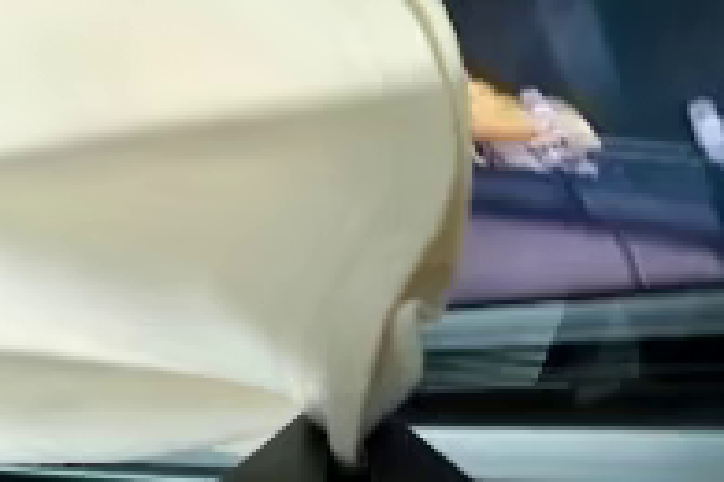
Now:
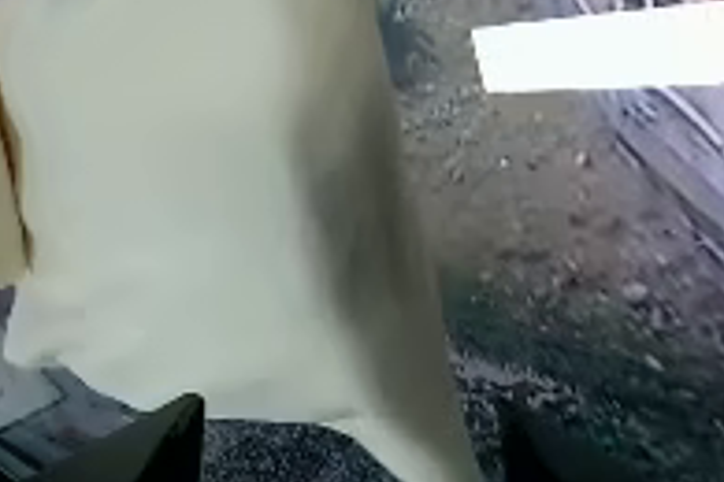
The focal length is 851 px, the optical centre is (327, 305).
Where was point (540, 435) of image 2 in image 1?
on the gripper
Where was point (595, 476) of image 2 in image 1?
on the gripper
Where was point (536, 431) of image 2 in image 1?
on the gripper
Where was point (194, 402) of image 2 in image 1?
on the gripper
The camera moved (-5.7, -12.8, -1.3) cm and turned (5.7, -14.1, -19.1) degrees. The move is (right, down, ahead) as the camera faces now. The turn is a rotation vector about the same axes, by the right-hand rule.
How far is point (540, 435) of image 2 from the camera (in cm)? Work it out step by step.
Match in image 1: it moves with the camera, so can't triangulate
Depth by eye ≈ 14.4 cm
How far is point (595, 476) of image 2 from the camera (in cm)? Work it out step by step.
Match in image 1: it moves with the camera, so can't triangulate
Depth by eye ≈ 12.7 cm
